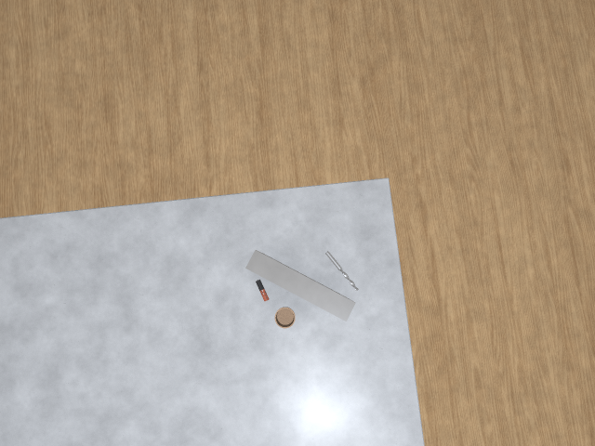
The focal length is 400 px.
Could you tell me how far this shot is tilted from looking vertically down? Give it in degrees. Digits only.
6

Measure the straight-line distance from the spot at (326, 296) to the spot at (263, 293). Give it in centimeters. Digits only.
18.4

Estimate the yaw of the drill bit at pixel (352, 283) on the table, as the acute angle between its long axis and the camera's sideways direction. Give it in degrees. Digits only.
51

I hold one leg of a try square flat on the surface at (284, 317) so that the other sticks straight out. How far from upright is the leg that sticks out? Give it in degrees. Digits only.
0

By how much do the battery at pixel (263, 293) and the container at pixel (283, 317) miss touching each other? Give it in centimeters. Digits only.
2.8

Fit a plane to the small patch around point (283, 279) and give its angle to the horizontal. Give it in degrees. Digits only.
0

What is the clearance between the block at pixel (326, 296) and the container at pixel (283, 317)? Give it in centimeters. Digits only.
3.5

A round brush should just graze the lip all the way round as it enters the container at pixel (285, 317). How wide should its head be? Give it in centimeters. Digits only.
3.6

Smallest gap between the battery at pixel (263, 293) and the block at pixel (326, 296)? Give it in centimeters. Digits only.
1.4

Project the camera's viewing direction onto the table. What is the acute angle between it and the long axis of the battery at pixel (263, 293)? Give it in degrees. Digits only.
28

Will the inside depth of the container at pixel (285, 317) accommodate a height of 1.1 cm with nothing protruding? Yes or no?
yes

